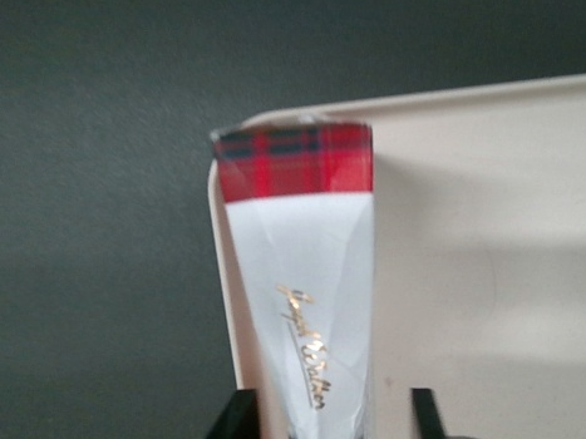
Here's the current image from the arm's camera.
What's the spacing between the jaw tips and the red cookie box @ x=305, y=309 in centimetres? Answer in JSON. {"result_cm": 5}
